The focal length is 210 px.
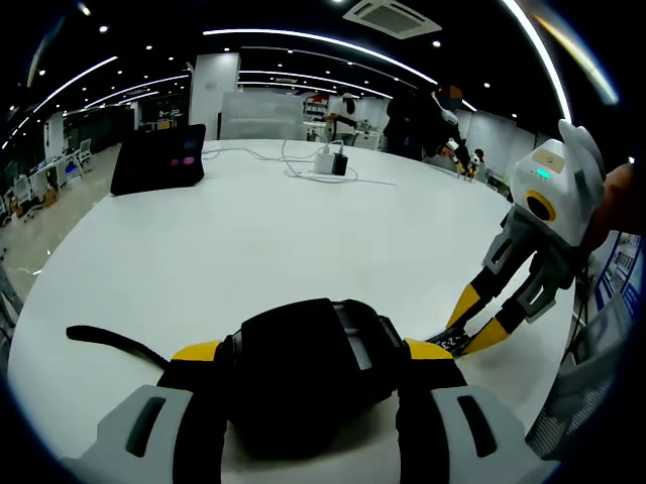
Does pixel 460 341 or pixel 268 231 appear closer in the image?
pixel 460 341

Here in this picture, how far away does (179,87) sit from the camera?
9.676 ft

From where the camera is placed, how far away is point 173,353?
11.6 centimetres

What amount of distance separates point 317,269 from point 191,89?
4.978m

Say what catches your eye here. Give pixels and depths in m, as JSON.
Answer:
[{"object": "tape measure case", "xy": [304, 376], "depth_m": 0.062}]

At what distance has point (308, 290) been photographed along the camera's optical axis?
0.197m

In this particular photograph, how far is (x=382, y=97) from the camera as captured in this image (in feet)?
16.117

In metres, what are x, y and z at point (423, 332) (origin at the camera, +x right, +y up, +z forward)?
(0.097, -0.081, 0.170)

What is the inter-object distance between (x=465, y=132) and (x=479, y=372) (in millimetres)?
6817

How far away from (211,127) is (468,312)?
16.314 feet

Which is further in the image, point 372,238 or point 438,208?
point 438,208

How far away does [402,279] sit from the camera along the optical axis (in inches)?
9.00

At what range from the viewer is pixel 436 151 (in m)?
1.233

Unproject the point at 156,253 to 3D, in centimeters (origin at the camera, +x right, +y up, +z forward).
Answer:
(-18.8, -0.9, 19.6)

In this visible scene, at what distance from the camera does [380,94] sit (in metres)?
4.827

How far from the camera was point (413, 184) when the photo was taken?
0.620 metres

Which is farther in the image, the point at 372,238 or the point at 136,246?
the point at 372,238

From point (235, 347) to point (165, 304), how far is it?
11.9 cm
